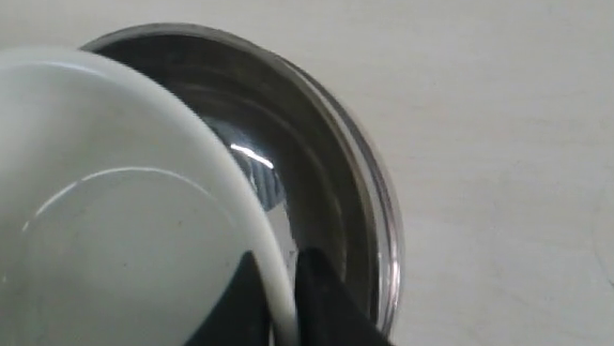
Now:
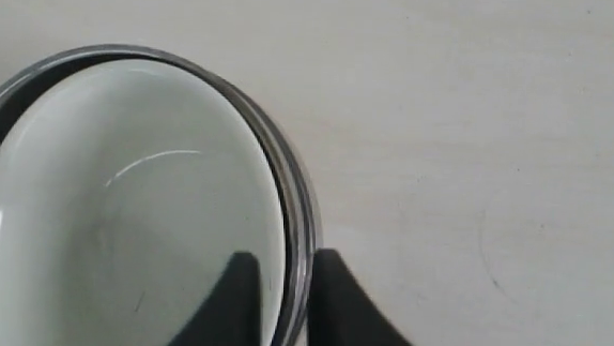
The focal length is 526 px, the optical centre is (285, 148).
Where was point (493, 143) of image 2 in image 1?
[608, 120]
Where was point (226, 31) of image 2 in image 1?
[285, 6]
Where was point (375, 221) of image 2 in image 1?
[464, 214]
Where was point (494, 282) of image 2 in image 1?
[611, 284]
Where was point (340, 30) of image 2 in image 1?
out of view
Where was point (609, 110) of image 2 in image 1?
out of view
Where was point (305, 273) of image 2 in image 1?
[389, 282]
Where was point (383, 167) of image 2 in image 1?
[471, 152]
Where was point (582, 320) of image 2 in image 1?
out of view
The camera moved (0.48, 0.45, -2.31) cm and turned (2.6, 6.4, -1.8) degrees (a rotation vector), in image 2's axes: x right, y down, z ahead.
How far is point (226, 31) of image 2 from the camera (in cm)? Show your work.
In image 1: (285, 6)
Lens distortion: small
Corrected for the turn = (285, 6) rotated by (-2.6, -6.4, 1.8) degrees = (230, 30)
Parallax in x = 230 − 226 = 4 px, too small to triangulate
Estimated depth ≈ 26.1 cm
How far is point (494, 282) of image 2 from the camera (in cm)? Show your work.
In image 1: (611, 284)
Lens distortion: small
Corrected for the turn = (611, 284) rotated by (-2.6, -6.4, 1.8) degrees = (534, 310)
Parallax in x = 534 − 494 = 40 px
Pixels from centre = 534 − 285 = 249 px
Depth = (focal length × move right − pixels from centre × move ahead) / parallax = (526 × 0.48 − 249 × (-2.31)) / 40 = (252.48 − (-575.19)) / 40 = 827.67 / 40 = 20.7 cm
